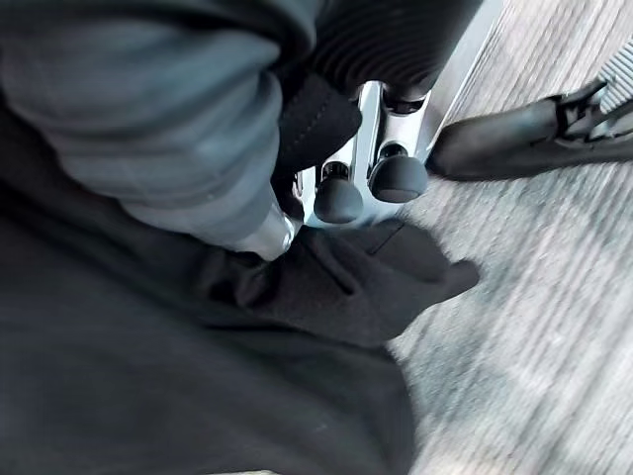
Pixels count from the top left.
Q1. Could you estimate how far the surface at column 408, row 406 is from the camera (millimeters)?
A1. around 127 millimeters

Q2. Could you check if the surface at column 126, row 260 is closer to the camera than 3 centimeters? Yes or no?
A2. no

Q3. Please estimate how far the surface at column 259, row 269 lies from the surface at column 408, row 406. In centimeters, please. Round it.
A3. around 9 centimeters

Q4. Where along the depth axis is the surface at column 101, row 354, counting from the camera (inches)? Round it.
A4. around 3 inches

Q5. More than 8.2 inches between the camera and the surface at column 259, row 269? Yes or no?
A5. no

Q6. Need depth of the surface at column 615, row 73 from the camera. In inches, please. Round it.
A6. around 7 inches

